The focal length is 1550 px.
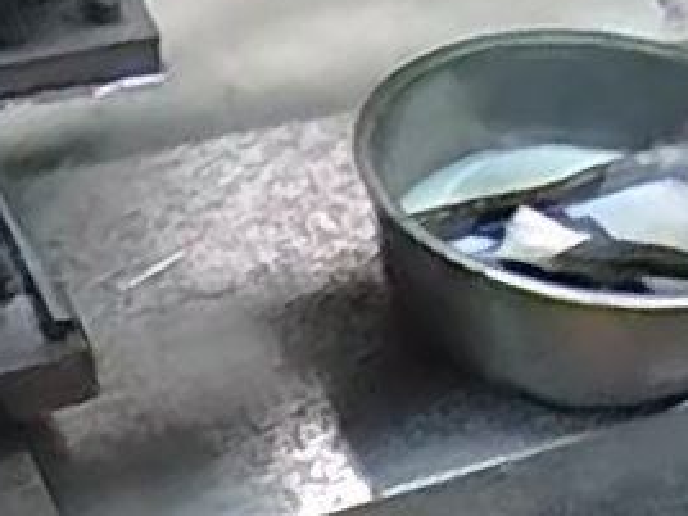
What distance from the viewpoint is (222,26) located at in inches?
43.18

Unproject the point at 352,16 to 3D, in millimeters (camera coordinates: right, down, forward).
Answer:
(6, -171, 1116)

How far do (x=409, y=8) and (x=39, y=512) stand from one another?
712 millimetres

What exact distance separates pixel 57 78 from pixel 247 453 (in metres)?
0.490

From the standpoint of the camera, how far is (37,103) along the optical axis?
98.0 centimetres

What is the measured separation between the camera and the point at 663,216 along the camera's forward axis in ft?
2.257

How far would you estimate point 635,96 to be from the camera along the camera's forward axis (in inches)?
27.07

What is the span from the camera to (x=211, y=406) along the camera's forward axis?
2.005ft

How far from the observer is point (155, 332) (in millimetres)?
644

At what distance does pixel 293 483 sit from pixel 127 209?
0.612 feet

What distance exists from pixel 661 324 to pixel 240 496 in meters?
0.170

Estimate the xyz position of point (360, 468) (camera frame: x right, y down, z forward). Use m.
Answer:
(0.006, 0.080, 0.583)

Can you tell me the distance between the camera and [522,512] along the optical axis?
2.027 feet

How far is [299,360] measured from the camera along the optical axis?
0.636 metres

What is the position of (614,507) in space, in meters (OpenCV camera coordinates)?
(0.112, 0.103, 0.639)

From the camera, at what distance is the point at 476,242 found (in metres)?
0.657
